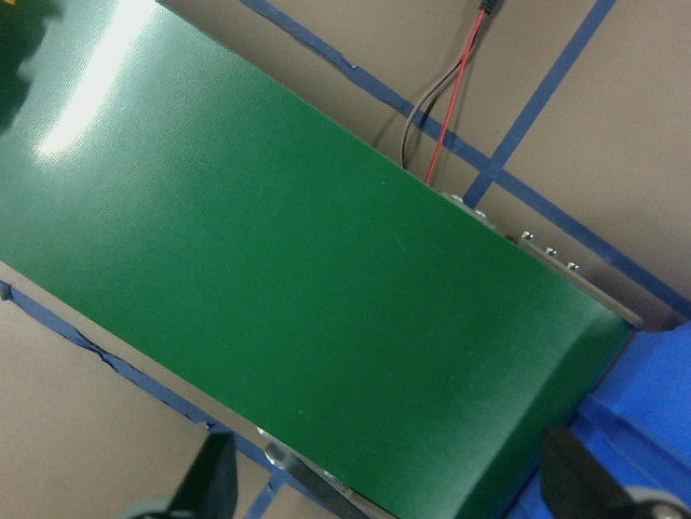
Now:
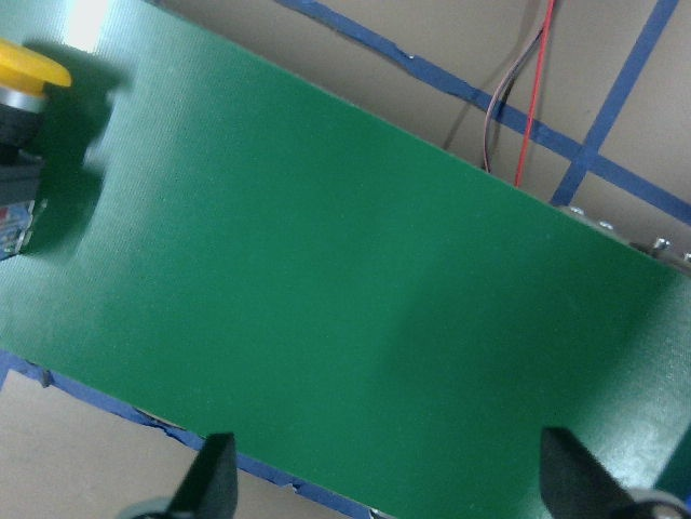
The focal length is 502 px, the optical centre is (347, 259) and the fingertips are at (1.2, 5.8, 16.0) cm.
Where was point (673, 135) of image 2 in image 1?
[568, 162]
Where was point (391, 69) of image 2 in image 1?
[336, 74]
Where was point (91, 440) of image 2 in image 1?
[33, 355]
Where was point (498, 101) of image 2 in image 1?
[420, 111]
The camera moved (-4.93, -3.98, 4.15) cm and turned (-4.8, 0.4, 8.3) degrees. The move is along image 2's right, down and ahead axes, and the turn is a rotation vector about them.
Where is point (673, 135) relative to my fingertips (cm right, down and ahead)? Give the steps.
In image 1: (568, 162)
Lens distortion: small
With the camera's turn undone = (568, 162) rotated by (4.8, -0.4, -8.3) degrees = (549, 86)
Shift in x = 549 - 673 = -124 px
Pixels from centre = 549 - 347 = 202 px
Depth = (focal length * move right - pixels from centre * move ahead) / shift = (502 * (-4.93) - 202 * 4.15) / (-124) = (-2474.86 - 838.3) / (-124) = -3313.16 / (-124) = 26.7 cm
Right of the camera = (x - centre x) * depth / focal length = (673 - 347) * 26.7 / 502 = 17.3 cm
Down from the camera = (y - centre y) * depth / focal length = (135 - 259) * 26.7 / 502 = -6.6 cm
From the fingertips = (right, down, depth) - fingertips = (17.3, -6.6, 26.7) - (1.2, 5.8, 16.0) = (16.1, -12.4, 10.7) cm
Would closing now pinch that exact spot? no
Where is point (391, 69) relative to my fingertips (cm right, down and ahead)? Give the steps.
In image 1: (336, 74)
Lens distortion: small
With the camera's turn undone = (336, 74) rotated by (4.8, -0.4, -8.3) degrees = (301, 29)
Shift in x = 301 - 391 = -90 px
Pixels from centre = 301 - 347 = -46 px
Depth = (focal length * move right - pixels from centre * move ahead) / shift = (502 * (-4.93) - (-46) * 4.15) / (-90) = (-2474.86 - (-190.9)) / (-90) = -2283.96 / (-90) = 25.4 cm
Right of the camera = (x - centre x) * depth / focal length = (391 - 347) * 25.4 / 502 = 2.2 cm
Down from the camera = (y - centre y) * depth / focal length = (69 - 259) * 25.4 / 502 = -9.6 cm
From the fingertips = (right, down, depth) - fingertips = (2.2, -9.6, 25.4) - (1.2, 5.8, 16.0) = (1.0, -15.4, 9.4) cm
Would closing now pinch that exact spot? no
